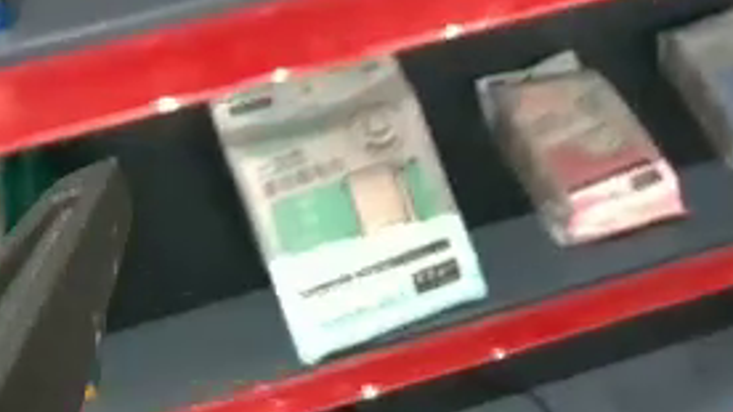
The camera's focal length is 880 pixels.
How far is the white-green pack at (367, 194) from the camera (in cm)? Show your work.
Physical span ≈ 16.4 cm
Edges: (257, 235), (441, 167)
Apparent span = sqrt((441 - 257)^2 + (235 - 167)^2) = 196 px
Depth = focal length * physical span / apparent span = 880 * 16.4 / 196 = 73.6 cm
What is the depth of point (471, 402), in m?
1.064
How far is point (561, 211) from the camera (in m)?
0.780
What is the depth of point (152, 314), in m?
0.747
